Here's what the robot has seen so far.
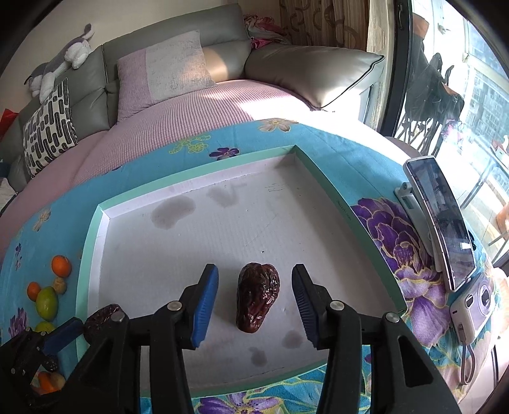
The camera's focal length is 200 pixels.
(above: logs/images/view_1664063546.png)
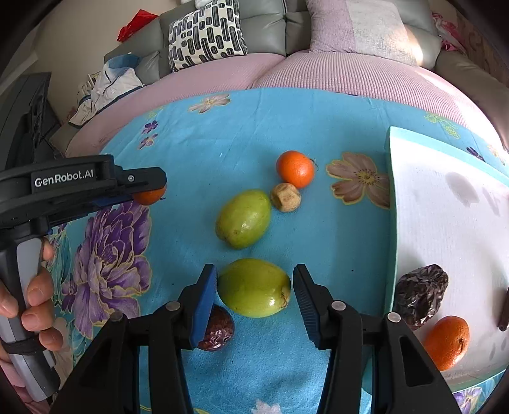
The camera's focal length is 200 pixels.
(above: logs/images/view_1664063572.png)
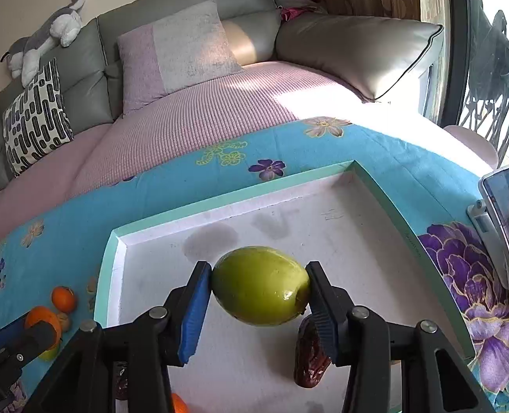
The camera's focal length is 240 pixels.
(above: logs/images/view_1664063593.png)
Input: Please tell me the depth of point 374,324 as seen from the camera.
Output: 0.068 metres
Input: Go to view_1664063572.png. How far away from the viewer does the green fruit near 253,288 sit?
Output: 0.105 metres
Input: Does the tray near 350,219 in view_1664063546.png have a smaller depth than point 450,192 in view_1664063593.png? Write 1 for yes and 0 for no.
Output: 1
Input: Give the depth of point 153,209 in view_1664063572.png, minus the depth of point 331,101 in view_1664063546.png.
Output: -0.213 metres
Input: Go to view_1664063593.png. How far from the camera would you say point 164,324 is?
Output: 0.073 metres
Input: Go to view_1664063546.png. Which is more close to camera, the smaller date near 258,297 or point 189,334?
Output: Point 189,334
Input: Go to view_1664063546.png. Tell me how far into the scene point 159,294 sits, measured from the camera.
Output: 0.162 metres
